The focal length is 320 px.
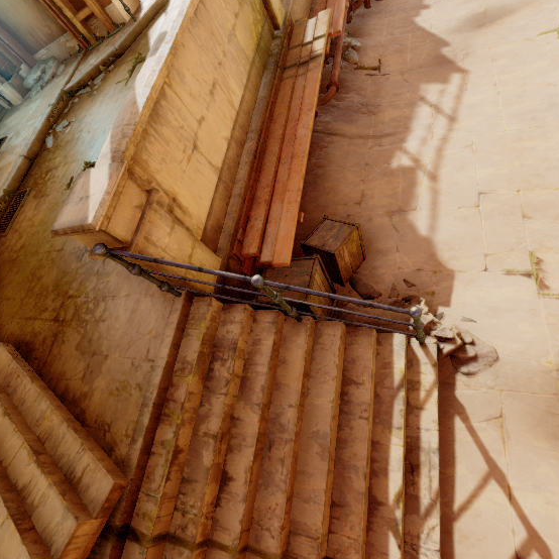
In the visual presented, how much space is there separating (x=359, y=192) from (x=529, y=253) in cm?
250

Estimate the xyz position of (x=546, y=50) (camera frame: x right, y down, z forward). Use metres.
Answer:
(4.89, -4.17, 6.11)

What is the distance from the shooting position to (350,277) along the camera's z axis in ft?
14.7

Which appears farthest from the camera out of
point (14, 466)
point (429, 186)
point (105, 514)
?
point (429, 186)

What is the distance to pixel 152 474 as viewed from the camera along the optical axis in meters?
2.72

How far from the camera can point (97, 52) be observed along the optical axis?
305 inches

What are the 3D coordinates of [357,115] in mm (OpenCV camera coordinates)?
(1578, -3289, 6653)

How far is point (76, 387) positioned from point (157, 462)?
136 centimetres

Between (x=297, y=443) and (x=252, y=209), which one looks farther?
(x=252, y=209)

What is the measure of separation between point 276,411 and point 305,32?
594 centimetres

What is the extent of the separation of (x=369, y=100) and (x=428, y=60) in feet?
5.41

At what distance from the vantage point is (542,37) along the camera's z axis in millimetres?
6358

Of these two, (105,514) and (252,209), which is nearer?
(105,514)

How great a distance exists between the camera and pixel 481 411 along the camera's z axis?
3.16 m

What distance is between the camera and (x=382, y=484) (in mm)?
2909

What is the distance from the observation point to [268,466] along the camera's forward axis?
9.47 feet

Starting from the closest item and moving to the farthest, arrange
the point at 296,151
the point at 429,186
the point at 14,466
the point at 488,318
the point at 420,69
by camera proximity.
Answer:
1. the point at 14,466
2. the point at 488,318
3. the point at 296,151
4. the point at 429,186
5. the point at 420,69

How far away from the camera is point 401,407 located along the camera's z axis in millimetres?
3129

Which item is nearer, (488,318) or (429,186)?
(488,318)

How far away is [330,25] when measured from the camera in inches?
246

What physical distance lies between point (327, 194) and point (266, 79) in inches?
76.2

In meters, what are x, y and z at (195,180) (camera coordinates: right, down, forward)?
(-0.91, -1.07, 3.55)

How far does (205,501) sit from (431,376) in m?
2.45
